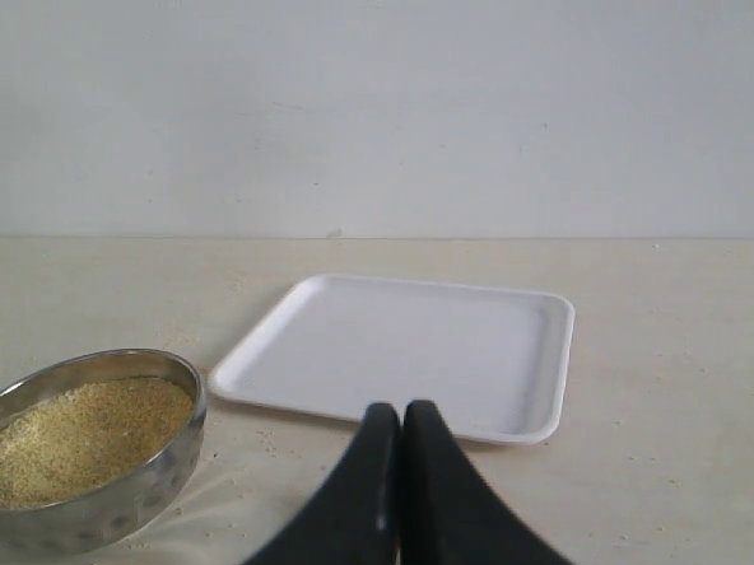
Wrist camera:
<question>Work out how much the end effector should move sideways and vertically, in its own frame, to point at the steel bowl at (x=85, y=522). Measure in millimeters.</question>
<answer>Shift 156 millimeters left and 151 millimeters down.</answer>
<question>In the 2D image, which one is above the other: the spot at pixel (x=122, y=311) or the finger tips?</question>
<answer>In the 2D image, the spot at pixel (x=122, y=311) is above the finger tips.</answer>
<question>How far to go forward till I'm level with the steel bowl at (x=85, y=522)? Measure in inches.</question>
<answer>6.0 inches more.</answer>
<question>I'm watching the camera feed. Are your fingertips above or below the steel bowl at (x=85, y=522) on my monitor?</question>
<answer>In the picture, the fingertips are above the steel bowl at (x=85, y=522).</answer>
